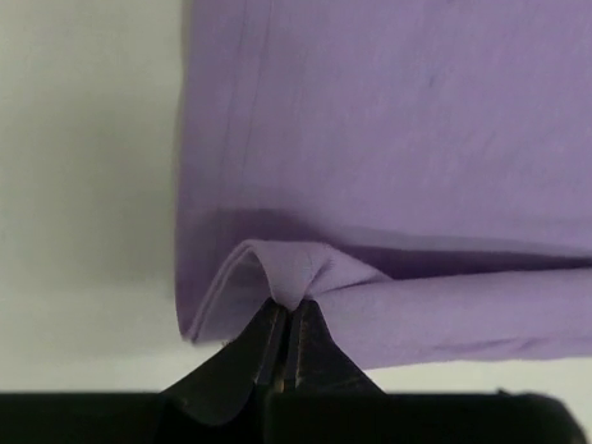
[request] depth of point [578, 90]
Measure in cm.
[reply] 18.1 cm, roughly.
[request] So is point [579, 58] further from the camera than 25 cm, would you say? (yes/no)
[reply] no
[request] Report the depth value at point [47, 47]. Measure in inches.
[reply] 5.1 in from the camera.
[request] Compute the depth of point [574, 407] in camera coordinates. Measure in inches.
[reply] 11.9 in from the camera.
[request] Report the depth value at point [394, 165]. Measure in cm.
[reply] 18.4 cm, roughly.
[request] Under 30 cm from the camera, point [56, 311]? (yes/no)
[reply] yes
